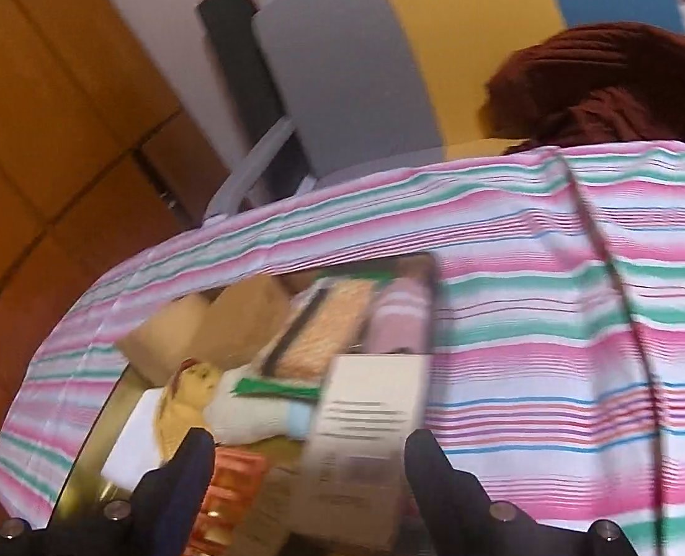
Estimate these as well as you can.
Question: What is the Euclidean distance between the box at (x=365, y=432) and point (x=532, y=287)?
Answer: 17.1cm

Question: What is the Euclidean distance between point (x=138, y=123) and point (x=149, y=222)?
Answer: 36.2cm

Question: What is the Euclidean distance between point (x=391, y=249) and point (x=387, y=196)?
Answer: 10.5cm

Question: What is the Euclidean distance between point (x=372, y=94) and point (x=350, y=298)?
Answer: 80.0cm

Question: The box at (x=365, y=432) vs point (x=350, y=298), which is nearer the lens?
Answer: The box at (x=365, y=432)

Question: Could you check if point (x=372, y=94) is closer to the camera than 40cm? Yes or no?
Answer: No

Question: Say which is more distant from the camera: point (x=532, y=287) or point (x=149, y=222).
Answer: Point (x=149, y=222)

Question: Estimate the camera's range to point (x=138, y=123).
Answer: 107.4cm

